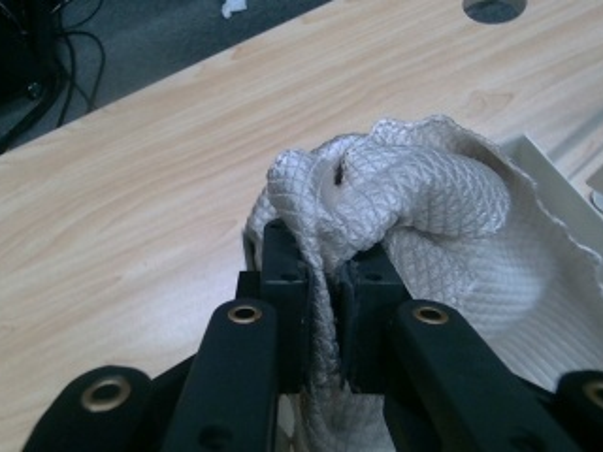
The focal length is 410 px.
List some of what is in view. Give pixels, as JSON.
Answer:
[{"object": "cloth", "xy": [428, 217]}]

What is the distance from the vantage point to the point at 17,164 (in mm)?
366

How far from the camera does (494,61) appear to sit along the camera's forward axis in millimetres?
332

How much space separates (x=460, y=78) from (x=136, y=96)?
28.5cm

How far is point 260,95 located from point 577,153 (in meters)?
0.241

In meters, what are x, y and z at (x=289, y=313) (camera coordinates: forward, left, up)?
(0.080, 0.003, -0.017)

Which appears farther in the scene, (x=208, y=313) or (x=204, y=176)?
(x=204, y=176)

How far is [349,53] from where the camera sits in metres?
0.358

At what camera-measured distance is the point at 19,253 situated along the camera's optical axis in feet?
1.070

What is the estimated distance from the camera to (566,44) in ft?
1.080

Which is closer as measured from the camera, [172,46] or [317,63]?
[317,63]

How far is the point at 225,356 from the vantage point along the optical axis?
0.198ft

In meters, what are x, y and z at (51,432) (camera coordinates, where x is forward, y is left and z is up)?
(0.049, 0.031, -0.026)

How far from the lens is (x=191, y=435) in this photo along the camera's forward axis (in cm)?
4.7

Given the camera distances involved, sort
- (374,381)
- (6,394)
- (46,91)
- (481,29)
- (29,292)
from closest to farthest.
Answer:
1. (374,381)
2. (6,394)
3. (29,292)
4. (481,29)
5. (46,91)

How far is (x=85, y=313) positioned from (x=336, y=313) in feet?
0.887

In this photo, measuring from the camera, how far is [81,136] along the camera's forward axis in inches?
14.50

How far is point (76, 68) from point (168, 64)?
348 millimetres
